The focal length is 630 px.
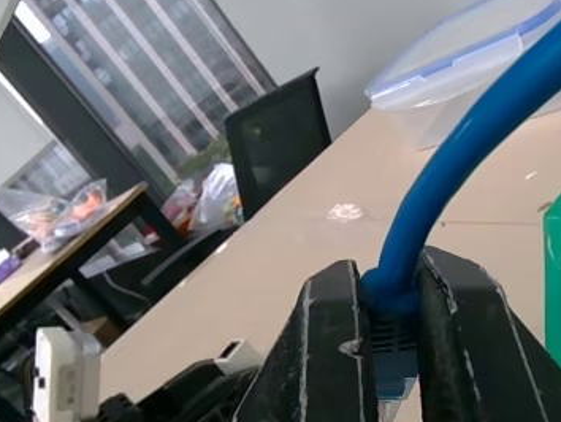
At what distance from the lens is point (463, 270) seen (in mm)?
83

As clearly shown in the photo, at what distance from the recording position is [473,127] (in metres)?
0.066

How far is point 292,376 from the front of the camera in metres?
0.068

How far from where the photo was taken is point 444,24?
0.660m

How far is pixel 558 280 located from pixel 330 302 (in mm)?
144

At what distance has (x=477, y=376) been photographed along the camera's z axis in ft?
0.209

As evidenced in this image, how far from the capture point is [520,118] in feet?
0.210

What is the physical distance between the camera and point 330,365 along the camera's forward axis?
0.067 metres

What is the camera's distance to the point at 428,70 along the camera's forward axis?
1.690 ft

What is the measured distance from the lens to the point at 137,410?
337mm

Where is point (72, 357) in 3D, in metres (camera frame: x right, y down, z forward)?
(-0.103, 0.073, 0.319)

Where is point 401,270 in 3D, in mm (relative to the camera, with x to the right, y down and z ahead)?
(16, 8, 82)

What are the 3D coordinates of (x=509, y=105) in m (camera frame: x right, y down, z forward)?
(0.024, -0.011, 0.063)

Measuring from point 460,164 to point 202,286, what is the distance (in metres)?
0.613
